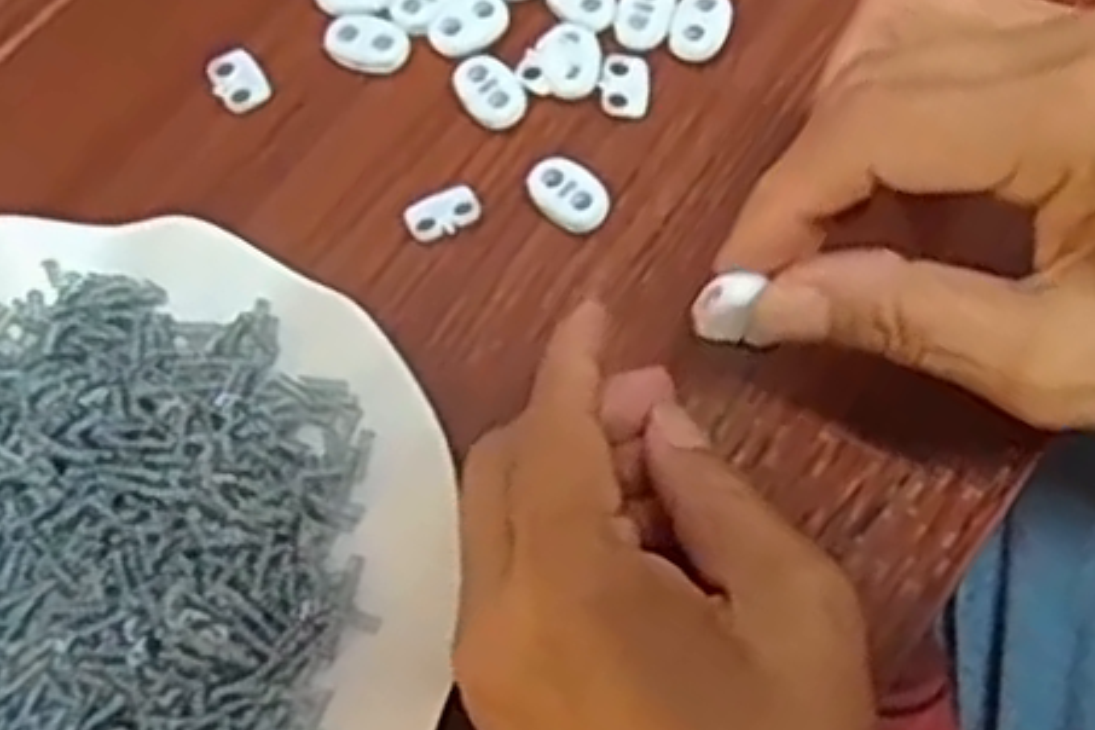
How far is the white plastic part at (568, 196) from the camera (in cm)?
36.4
